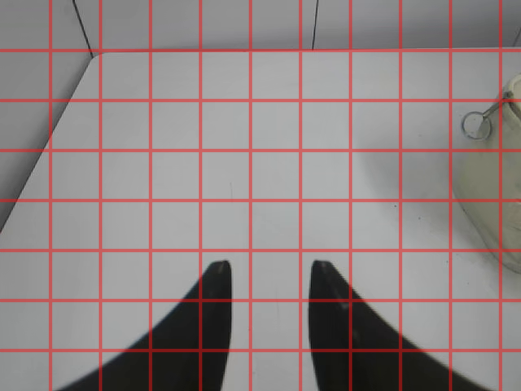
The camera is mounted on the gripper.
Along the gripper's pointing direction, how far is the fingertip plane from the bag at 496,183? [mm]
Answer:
About 259 mm.
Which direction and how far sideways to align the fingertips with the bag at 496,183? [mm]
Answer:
220 mm right.
